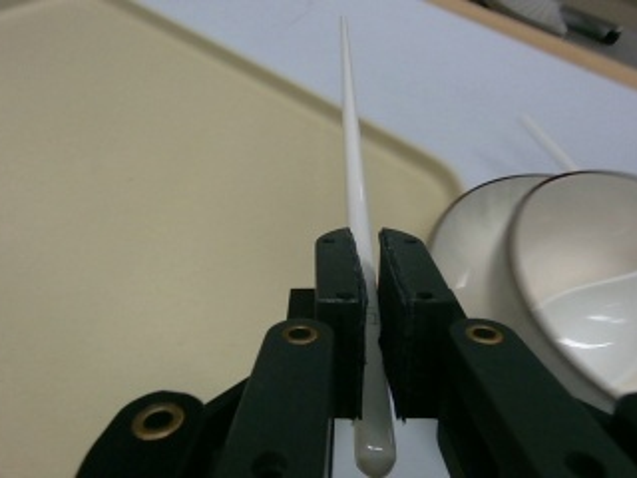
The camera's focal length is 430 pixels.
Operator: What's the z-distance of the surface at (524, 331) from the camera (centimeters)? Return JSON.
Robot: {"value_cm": 14.5}
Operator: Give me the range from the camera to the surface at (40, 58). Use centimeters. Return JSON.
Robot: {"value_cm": 30.6}
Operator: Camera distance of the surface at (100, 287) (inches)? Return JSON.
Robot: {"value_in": 8.0}
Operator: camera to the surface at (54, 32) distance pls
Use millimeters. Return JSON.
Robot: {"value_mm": 327}
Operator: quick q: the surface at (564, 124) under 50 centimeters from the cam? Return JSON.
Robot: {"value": true}
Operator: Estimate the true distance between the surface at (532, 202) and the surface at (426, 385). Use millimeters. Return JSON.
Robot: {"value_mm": 123}
